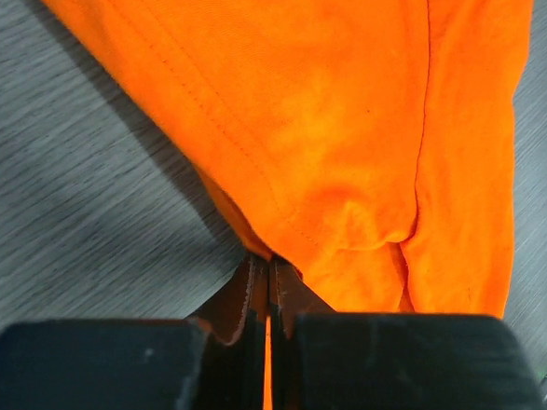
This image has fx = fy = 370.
### camera to the spot at (200, 287) distance pls
(in centimetres) Digits only.
14.4

### Is the spot at (254, 184) less than 30 cm out from the lens? Return a boolean.
true

### Do you think the spot at (446, 281) or the spot at (101, 218) is closer to the camera?
spot at (101, 218)

### distance from the spot at (446, 281) to the spot at (101, 218) (centimetres)? Digits only.
18.4

